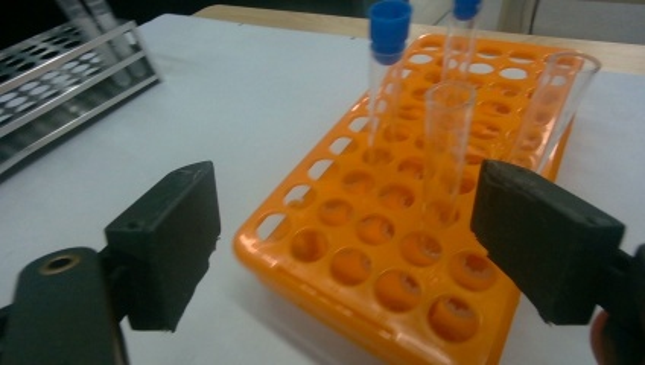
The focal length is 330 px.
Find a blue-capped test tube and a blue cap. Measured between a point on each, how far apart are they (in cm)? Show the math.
Blue-capped test tube: pixel (463, 20), depth ≈ 15.8 cm
Blue cap: pixel (388, 46), depth ≈ 12.5 cm
Difference across the image ≈ 5.0 cm
Depth difference = 15.8 − 12.5 = 3.3 cm
Straight-line distance = √(difference across the image² + depth difference²) = √(5.0² + 3.3²) = 6.0 cm
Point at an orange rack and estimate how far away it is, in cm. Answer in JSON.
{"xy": [403, 285], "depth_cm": 13.7}
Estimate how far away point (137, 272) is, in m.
0.067
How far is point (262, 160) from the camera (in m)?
0.277
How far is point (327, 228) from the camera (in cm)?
15.8
